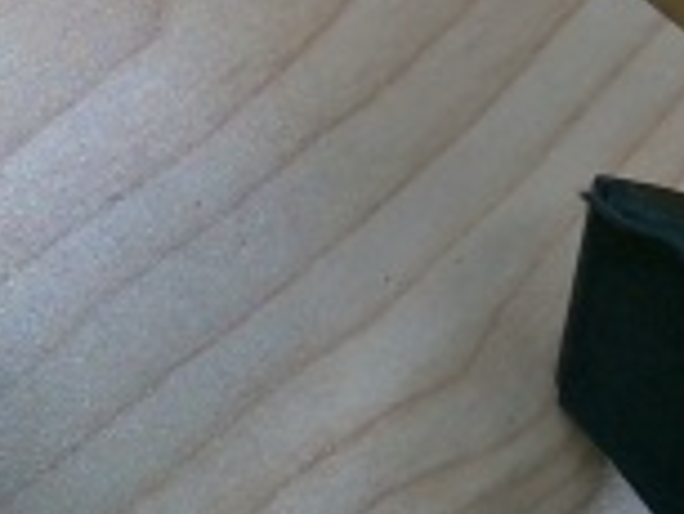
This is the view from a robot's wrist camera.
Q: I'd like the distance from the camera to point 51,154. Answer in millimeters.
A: 109 millimeters
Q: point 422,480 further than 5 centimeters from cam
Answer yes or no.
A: Yes
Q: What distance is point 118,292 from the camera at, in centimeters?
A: 10.4 centimeters
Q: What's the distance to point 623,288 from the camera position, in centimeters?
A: 9.1 centimeters
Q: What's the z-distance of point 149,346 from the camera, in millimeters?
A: 102 millimeters
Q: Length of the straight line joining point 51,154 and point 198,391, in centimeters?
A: 3.3 centimeters
